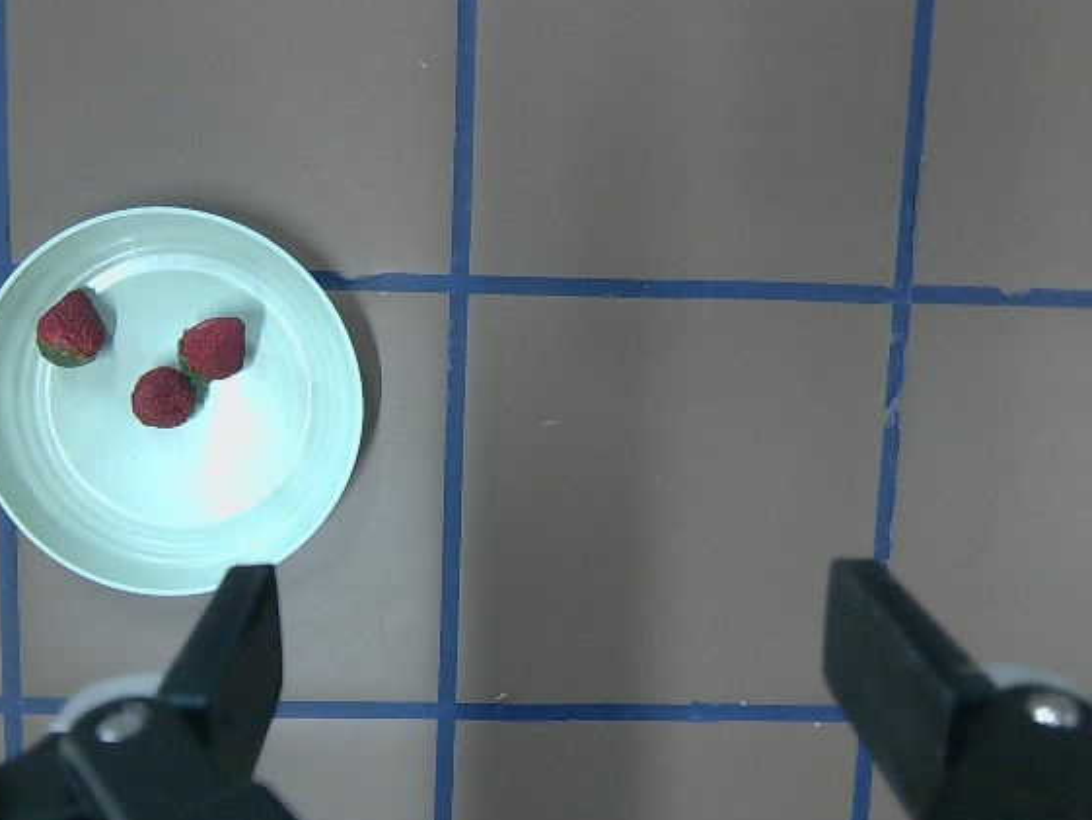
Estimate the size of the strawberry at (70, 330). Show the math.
True span: about 3.2 cm
Endpoints: (39, 348), (98, 315)
Span in the image = sqrt((98 - 39)^2 + (348 - 315)^2) = 68 px
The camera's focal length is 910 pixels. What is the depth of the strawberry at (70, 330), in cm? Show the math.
Distance = focal length * true span / span in the image = 910 * 3.2 / 68 = 42.8 cm
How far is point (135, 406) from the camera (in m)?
0.463
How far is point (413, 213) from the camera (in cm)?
48.1
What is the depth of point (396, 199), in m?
0.480
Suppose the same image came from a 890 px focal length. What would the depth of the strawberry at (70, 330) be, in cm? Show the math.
Distance = focal length * true span / span in the image = 890 * 3.2 / 68 = 41.9 cm
